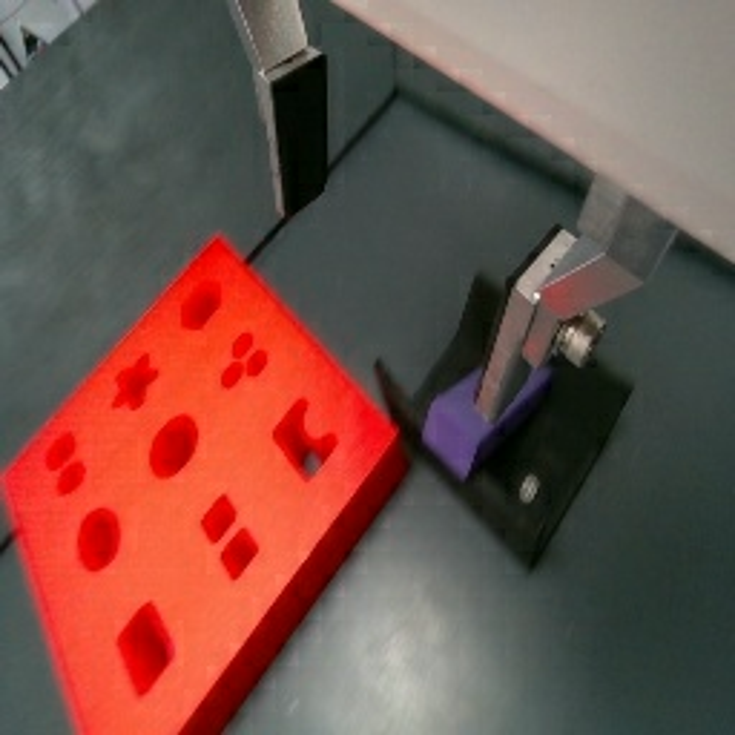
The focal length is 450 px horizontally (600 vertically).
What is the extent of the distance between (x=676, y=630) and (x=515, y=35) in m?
0.279

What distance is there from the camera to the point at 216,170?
429 mm

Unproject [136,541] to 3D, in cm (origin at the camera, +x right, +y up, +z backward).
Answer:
(-15.2, -8.7, -30.5)

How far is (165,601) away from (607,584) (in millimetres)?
275

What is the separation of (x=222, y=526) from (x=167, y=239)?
0.728 feet

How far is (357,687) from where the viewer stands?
0.930 feet

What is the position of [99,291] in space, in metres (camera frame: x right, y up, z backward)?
(-0.235, 0.054, -0.403)

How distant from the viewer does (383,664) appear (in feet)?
0.935

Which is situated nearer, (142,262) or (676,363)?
(676,363)

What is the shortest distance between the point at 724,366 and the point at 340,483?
0.880 ft

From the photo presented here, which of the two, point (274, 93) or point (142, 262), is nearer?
point (274, 93)

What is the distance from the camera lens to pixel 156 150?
0.410 m

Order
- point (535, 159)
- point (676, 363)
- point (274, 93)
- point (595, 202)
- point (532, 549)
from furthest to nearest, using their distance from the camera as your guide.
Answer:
point (535, 159), point (676, 363), point (532, 549), point (274, 93), point (595, 202)

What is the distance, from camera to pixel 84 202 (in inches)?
15.50

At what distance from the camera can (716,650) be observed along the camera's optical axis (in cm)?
24.7

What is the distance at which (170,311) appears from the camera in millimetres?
382

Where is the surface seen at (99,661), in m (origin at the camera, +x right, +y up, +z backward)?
(-0.163, -0.137, -0.278)

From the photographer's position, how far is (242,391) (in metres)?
0.331

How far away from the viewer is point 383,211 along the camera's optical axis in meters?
0.435

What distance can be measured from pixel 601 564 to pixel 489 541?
67 millimetres

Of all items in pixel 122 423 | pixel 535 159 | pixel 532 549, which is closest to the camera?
pixel 532 549

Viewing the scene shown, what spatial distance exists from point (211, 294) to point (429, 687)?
283 mm

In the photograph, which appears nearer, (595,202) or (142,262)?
(595,202)
